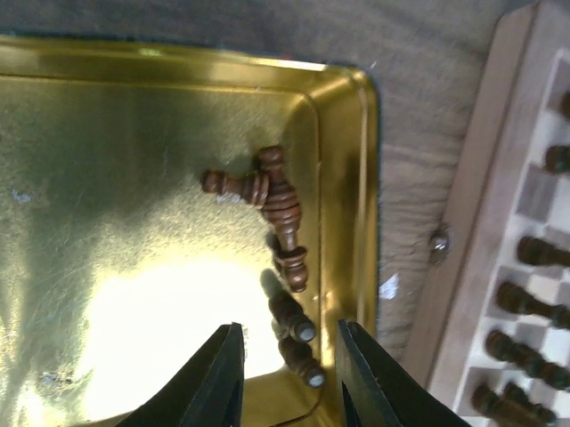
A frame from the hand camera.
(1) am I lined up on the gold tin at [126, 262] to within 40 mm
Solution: No
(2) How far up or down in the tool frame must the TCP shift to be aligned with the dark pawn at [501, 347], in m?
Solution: Down by 0.080 m
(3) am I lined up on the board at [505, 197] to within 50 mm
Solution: No
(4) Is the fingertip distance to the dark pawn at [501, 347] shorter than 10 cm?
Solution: No
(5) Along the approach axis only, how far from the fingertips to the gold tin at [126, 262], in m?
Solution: 0.054 m
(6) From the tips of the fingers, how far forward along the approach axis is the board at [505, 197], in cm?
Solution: 10.8 cm
